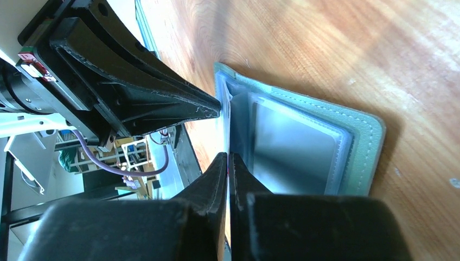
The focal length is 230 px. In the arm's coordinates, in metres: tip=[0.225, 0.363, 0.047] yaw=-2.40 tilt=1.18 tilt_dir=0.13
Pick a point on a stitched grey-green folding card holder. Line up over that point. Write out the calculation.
Stitched grey-green folding card holder: pixel (361, 123)
Where the gripper would land: (250, 150)
Error right in the picture: about 0.071 m
Error up in the picture: about 0.038 m
Picture right, in the arm's axes = (cos(yaw), sin(yaw)) = (cos(-2.40), sin(-2.40)) = (-0.737, -0.675)
Picture up, in the arm's axes = (-sin(yaw), cos(yaw)) = (0.675, -0.737)
Move = error right * picture right + error up * picture up = 0.071 * (-0.737, -0.675) + 0.038 * (0.675, -0.737) = (-0.027, -0.076) m
Goal = tip + move = (0.225, 0.363) + (-0.027, -0.076) = (0.198, 0.287) m
Length of the move = sqrt((-0.027)^2 + (-0.076)^2) = 0.081 m
Lined up before the move (within 0.02 m)? 0.081 >= 0.02, so no
